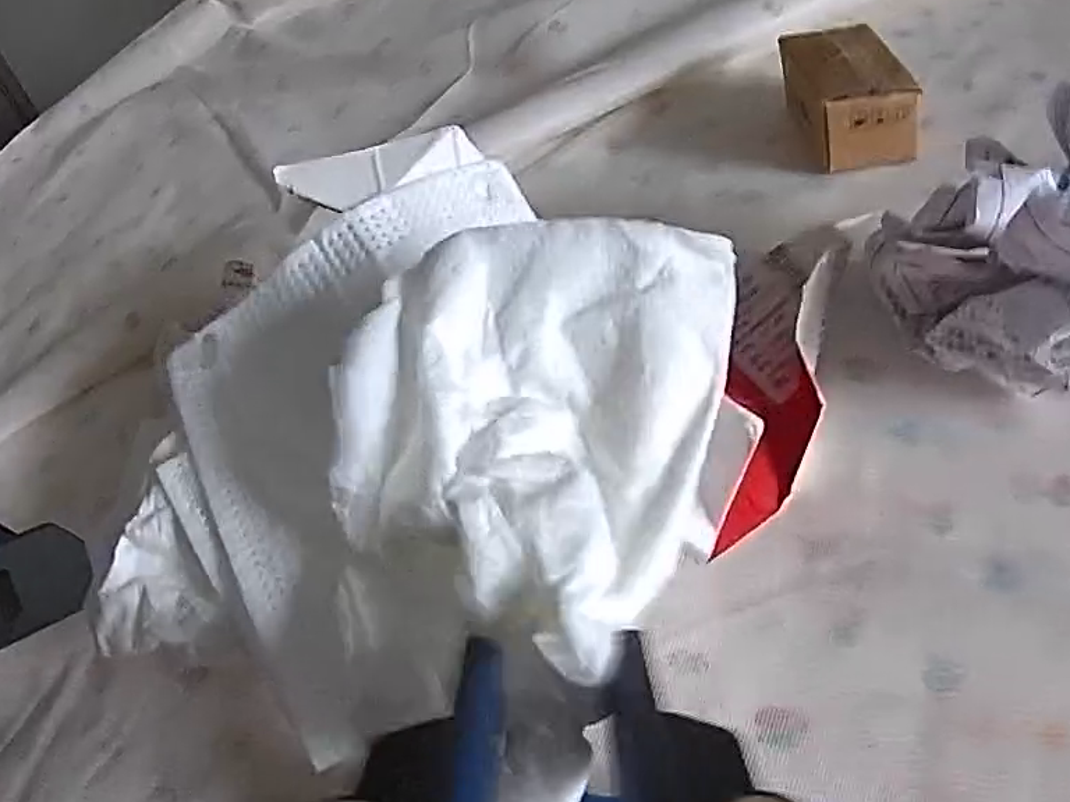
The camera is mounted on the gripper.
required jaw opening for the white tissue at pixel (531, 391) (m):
0.055
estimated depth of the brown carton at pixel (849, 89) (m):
0.216
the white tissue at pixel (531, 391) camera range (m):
0.129
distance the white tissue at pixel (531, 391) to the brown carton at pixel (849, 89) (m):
0.154
